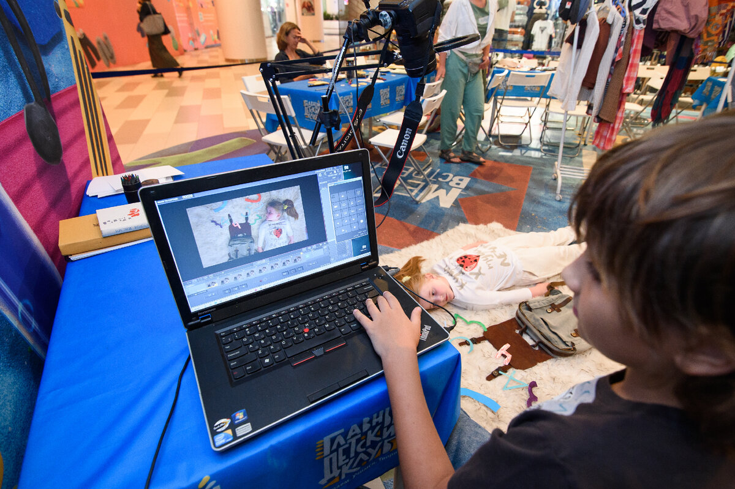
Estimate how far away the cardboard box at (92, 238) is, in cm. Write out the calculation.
Opposite edges: (59, 249), (148, 228)
Physical size ≈ 26.3 cm
Apparent size = sqrt((148 - 59)^2 + (249 - 228)^2) = 91 px
Focal length ≈ 340 px
Distance = focal length * physical size / apparent size = 340 * 26.3 / 91 = 98.3 cm
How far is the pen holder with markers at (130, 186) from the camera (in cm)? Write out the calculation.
Opposite edges: (128, 173), (136, 202)
Physical size ≈ 10.5 cm
Apparent size = sqrt((136 - 128)^2 + (202 - 173)^2) = 30 px
Distance = focal length * physical size / apparent size = 340 * 10.5 / 30 = 119.0 cm
